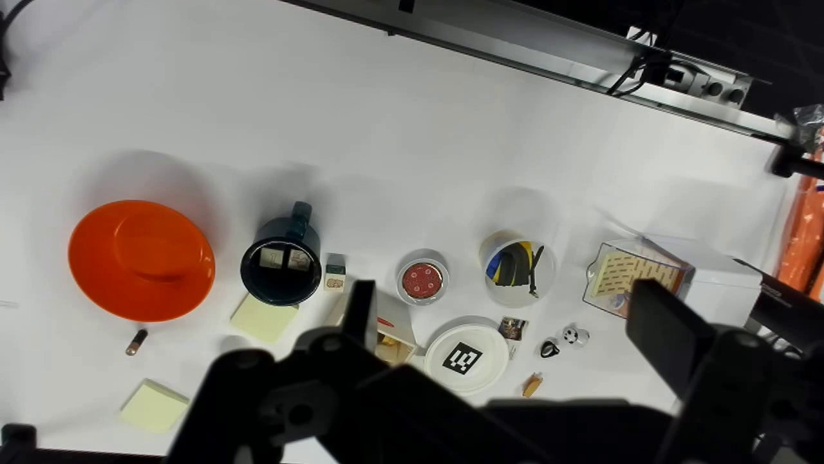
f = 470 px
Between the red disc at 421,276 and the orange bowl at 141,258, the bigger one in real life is the orange bowl.
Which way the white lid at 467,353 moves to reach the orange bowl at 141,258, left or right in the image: left.
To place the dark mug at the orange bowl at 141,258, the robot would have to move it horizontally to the left in the image.
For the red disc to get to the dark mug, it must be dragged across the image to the left.
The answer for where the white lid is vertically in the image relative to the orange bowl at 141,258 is down.
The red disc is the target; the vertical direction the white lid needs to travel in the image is up.
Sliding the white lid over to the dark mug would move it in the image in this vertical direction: up.
